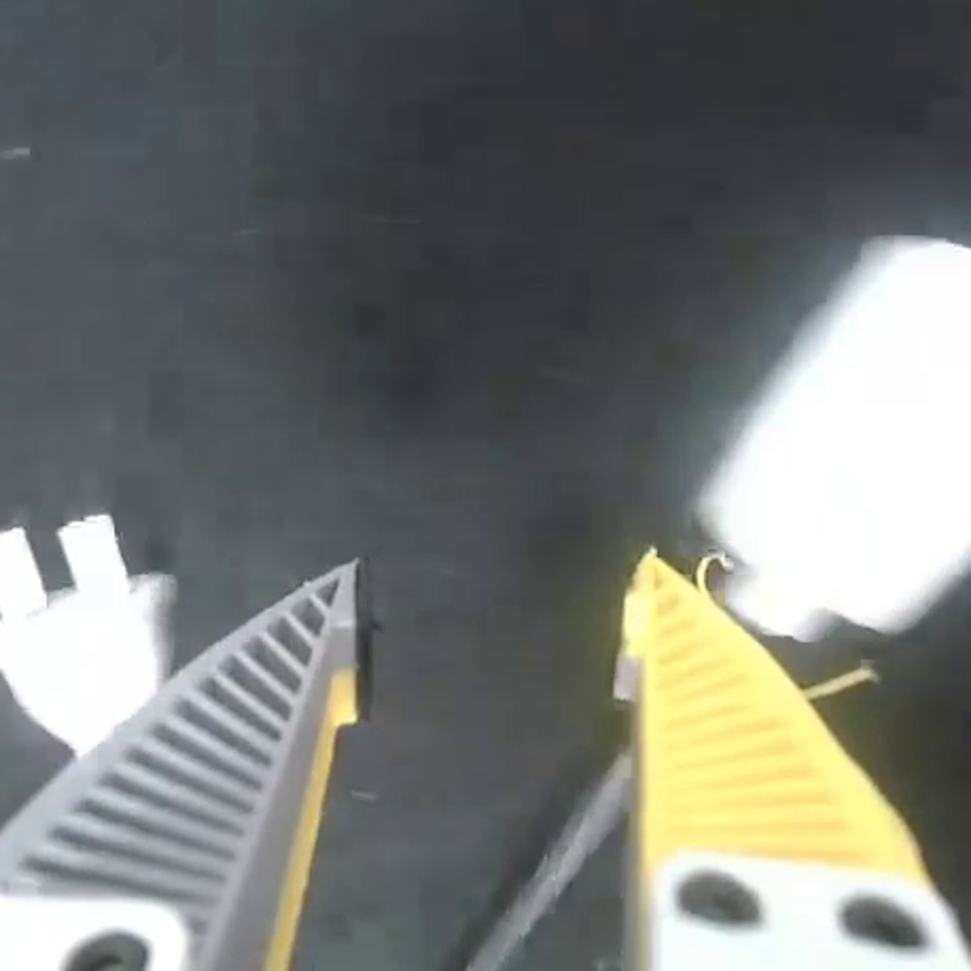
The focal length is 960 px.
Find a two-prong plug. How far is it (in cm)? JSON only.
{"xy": [75, 634], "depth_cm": 15.9}
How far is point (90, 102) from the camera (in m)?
0.14
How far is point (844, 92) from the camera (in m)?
0.14
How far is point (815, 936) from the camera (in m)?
0.07
